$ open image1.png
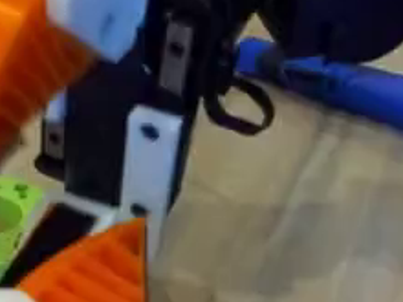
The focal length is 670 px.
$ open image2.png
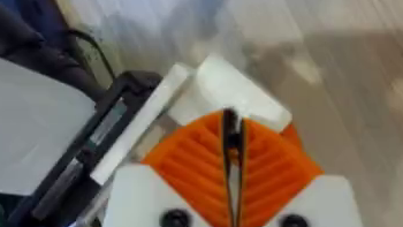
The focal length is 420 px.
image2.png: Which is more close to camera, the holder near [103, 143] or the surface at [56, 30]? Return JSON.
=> {"result": "holder near [103, 143]"}
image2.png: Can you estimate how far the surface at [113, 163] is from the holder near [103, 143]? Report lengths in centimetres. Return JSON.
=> {"result_cm": 1.2}
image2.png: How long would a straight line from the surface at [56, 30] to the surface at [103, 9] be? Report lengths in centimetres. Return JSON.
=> {"result_cm": 4.9}
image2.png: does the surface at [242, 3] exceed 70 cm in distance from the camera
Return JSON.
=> {"result": false}
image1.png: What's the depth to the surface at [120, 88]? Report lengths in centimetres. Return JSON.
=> {"result_cm": 24.9}
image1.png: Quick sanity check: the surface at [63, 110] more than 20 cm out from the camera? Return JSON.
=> {"result": true}
